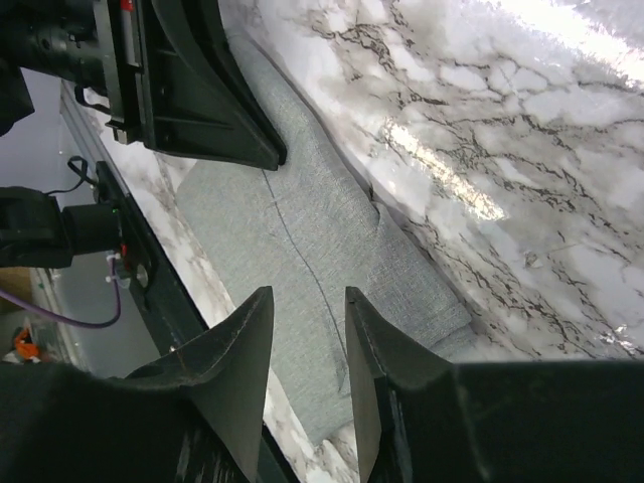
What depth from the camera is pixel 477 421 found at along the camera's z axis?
3.1 centimetres

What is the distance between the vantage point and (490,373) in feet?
0.110

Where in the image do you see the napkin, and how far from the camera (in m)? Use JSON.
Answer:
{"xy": [303, 231], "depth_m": 0.264}

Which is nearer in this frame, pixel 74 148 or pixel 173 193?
pixel 173 193

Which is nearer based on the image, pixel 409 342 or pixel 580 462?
pixel 580 462

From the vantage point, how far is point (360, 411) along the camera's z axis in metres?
0.095

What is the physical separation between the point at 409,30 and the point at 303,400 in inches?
9.80

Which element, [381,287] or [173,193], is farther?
[173,193]

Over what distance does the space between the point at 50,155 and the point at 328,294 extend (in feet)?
2.259

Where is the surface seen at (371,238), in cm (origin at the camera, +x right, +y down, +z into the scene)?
(2.7, -0.3, 22.4)

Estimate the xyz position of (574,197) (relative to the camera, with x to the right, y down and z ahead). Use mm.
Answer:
(99, -18, 155)

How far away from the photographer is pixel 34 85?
0.606 metres

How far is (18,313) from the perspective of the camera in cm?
213.6

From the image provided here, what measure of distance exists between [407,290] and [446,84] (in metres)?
0.102

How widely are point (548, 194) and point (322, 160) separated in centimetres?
12.6

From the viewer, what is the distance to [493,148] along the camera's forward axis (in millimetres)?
174

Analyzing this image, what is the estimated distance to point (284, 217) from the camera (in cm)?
27.6

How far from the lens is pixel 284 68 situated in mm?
260
